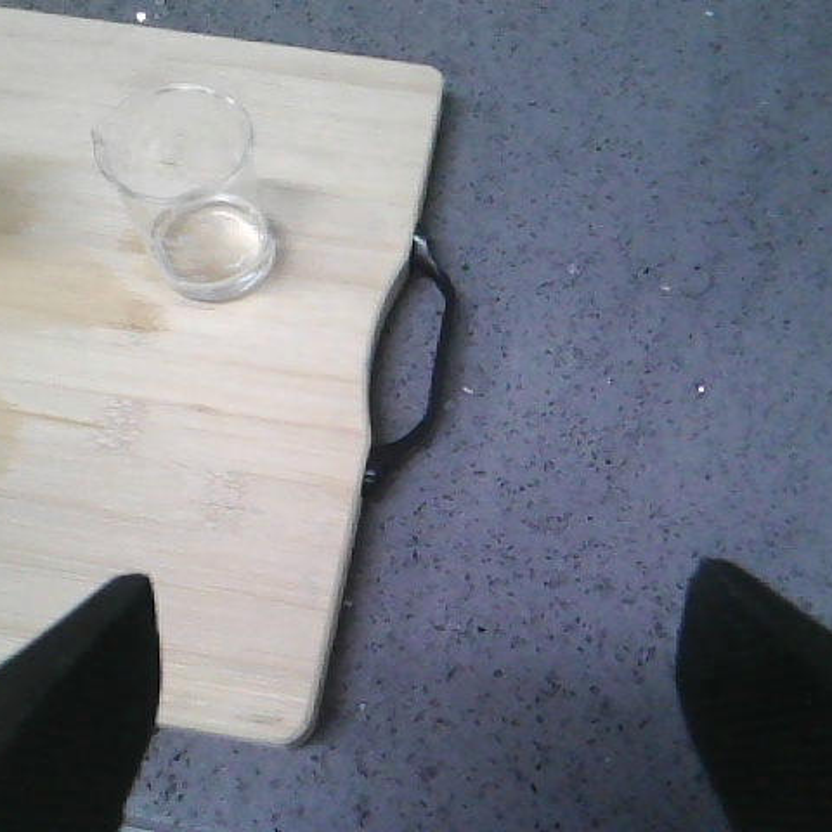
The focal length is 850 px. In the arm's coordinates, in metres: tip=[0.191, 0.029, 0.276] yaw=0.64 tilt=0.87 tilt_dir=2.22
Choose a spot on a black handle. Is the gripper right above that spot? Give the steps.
Black handle: pixel (420, 364)
Going straight down, the gripper lands at: (441, 763)
Error right in the picture ≈ -0.003 m
Error up in the picture ≈ 0.138 m
Picture right, in the arm's axes = (cos(yaw), sin(yaw)) = (cos(0.64), sin(0.64)) = (0.802, 0.597)
Picture up, in the arm's axes = (-sin(yaw), cos(yaw)) = (-0.597, 0.802)
Move = error right × picture right + error up × picture up = -0.003 × (0.802, 0.597) + 0.138 × (-0.597, 0.802) = (-0.085, 0.109) m
Goal = tip + move = (0.191, 0.029) + (-0.085, 0.109) = (0.106, 0.138) m
Length of the move = √((-0.085)² + 0.109²) = 0.138 m
Lined up (within 0.02 m)? 0.138 ≥ 0.02, so no
